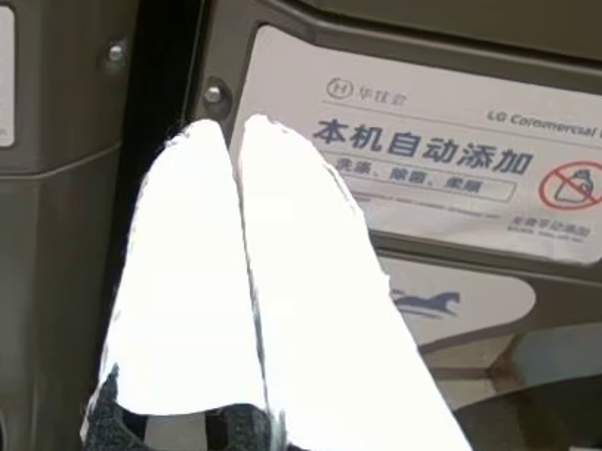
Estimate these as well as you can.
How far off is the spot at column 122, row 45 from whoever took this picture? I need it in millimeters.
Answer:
455 millimeters.
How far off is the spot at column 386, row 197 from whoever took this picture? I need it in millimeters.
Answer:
479 millimeters.
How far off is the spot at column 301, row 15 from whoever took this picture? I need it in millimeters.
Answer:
404 millimeters.
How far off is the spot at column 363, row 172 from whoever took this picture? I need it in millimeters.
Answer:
466 millimeters.
